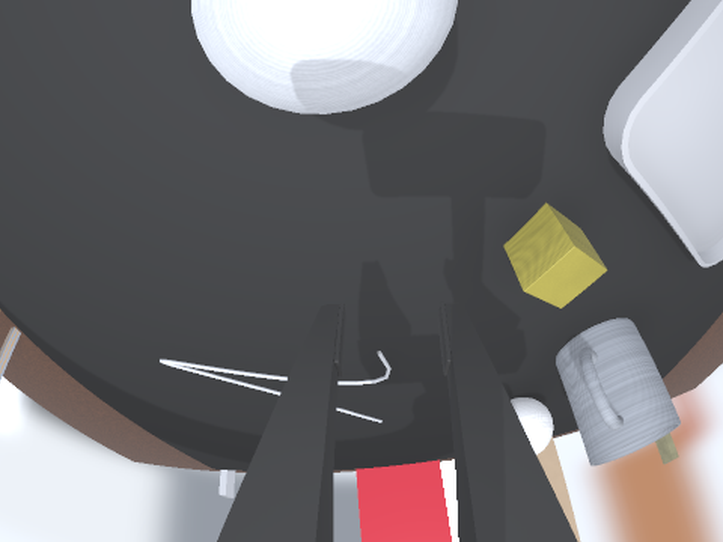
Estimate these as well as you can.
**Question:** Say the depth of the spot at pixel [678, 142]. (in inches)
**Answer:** Close to 4.9 inches.

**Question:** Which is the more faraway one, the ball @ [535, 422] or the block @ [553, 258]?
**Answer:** That would be the ball.

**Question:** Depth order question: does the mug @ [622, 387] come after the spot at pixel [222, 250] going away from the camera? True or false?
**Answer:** true

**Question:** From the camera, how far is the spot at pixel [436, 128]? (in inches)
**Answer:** The spot at pixel [436, 128] sits about 5.3 inches away.

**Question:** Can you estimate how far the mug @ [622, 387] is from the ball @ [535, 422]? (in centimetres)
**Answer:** Somewhere around 10.8 centimetres.

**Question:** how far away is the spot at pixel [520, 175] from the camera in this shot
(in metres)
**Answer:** Roughly 0.149 metres.

